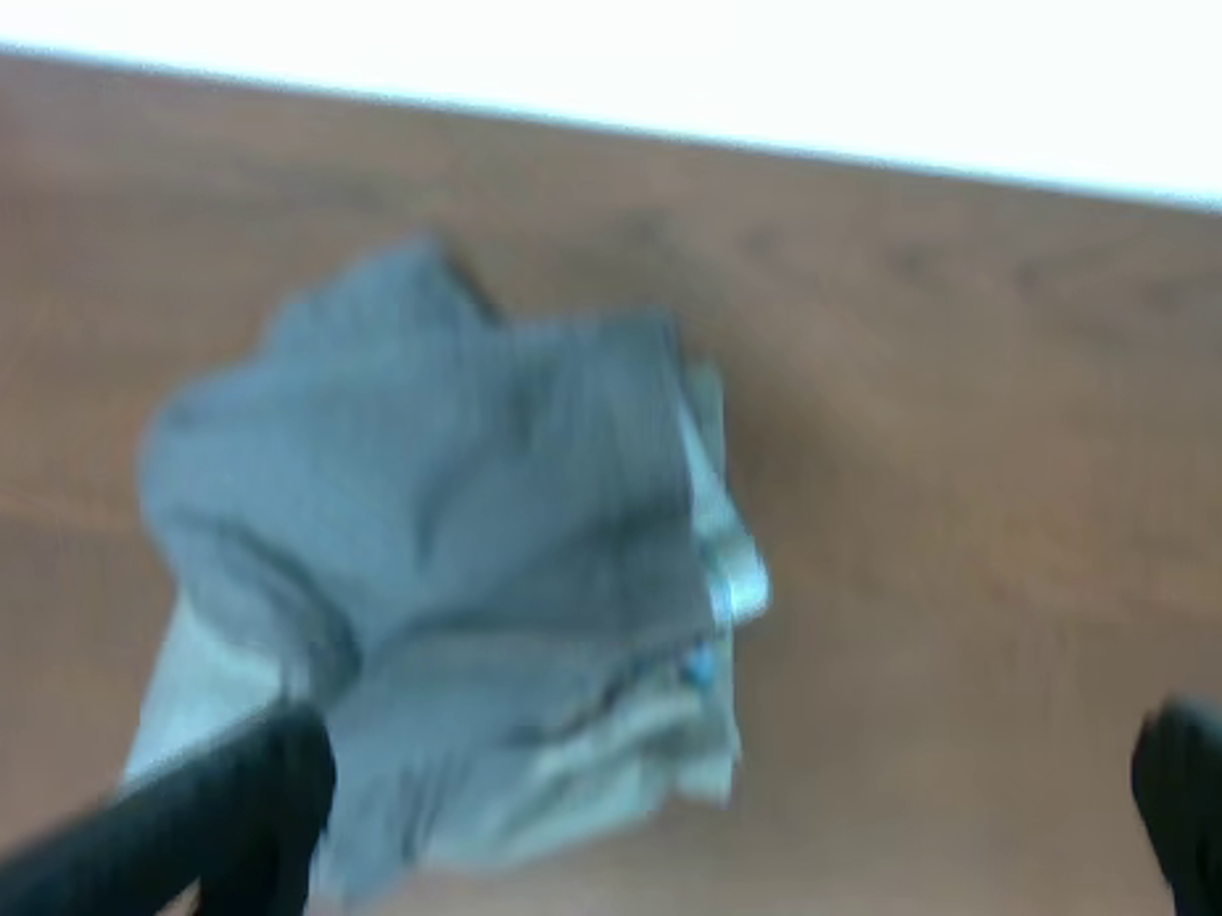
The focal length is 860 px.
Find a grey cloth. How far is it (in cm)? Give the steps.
Location: (418, 479)
Endpoints: (238, 641), (678, 416)
Size in pixels = √((678 - 238)² + (641 - 416)²) = 494 px
Actual size ≈ 23.7 cm
Distance from the camera = focal length · actual size / size in pixels = 860 · 23.7 / 494 = 41.3 cm
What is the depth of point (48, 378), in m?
0.508
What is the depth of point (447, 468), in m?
0.441
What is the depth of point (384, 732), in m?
0.355
